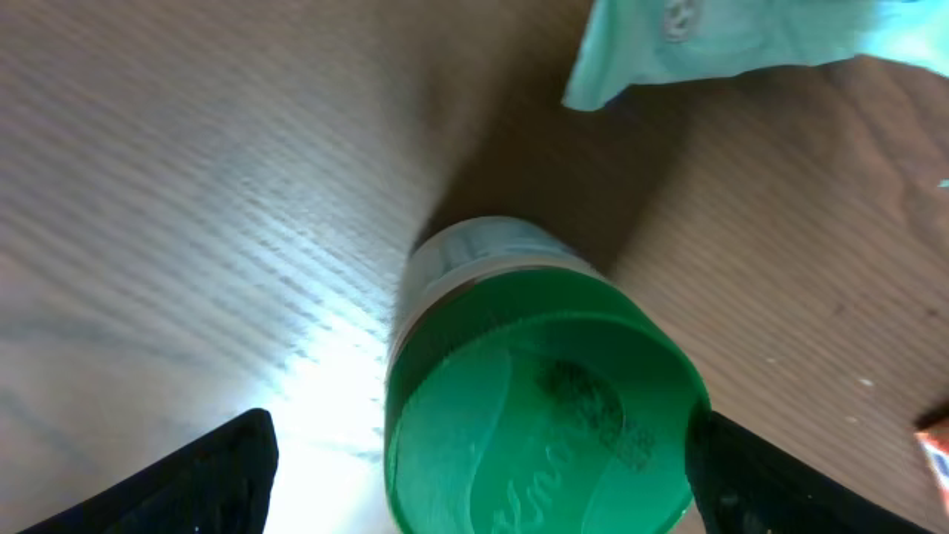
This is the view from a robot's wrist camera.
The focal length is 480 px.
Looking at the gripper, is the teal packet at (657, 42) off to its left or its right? Right
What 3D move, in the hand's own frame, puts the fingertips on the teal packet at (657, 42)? 47 mm to the right; 70 mm up; 66 mm forward
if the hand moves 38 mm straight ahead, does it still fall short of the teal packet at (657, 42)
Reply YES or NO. YES
